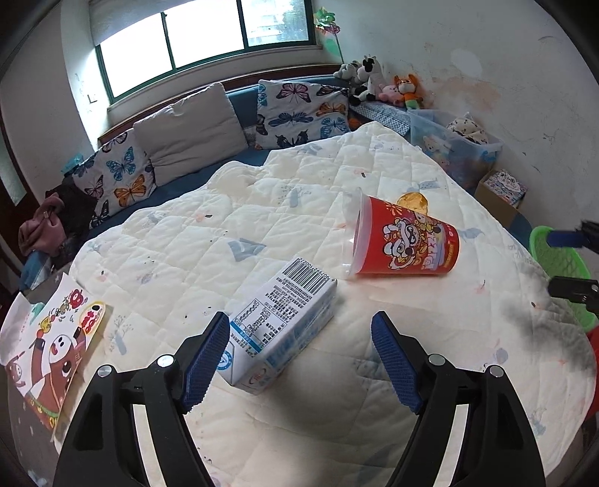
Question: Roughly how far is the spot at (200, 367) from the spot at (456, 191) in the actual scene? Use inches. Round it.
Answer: 17 inches

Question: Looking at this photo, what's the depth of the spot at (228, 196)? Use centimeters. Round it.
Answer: 36 centimeters

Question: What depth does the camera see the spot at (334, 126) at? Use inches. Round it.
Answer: 47 inches

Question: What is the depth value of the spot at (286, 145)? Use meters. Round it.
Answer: 1.23 meters

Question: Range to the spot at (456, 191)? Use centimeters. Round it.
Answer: 32 centimeters

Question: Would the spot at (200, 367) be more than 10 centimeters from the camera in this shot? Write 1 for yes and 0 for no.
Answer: 0

